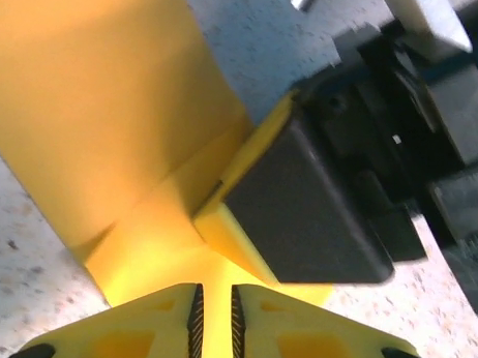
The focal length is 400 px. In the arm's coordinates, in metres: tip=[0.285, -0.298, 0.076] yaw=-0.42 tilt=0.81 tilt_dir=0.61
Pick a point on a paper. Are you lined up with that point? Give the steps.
Paper: pixel (79, 63)
Where the gripper would land, going straight down: (134, 277)
Error right in the image ≈ -0.027 m
Error up in the image ≈ 0.079 m
Image right, in the arm's axes = (cos(yaw), sin(yaw)) = (cos(-0.42), sin(-0.42)) = (0.913, -0.408)
Image up, in the arm's axes = (-sin(yaw), cos(yaw)) = (0.408, 0.913)
Move = error right × image right + error up × image up = -0.027 × (0.913, -0.408) + 0.079 × (0.408, 0.913) = (0.008, 0.083) m
Goal = tip + move = (0.285, -0.298) + (0.008, 0.083) = (0.293, -0.215) m
Length of the move = √(0.008² + 0.083²) = 0.083 m
Lined up (within 0.02 m)? 0.083 ≥ 0.02, so no
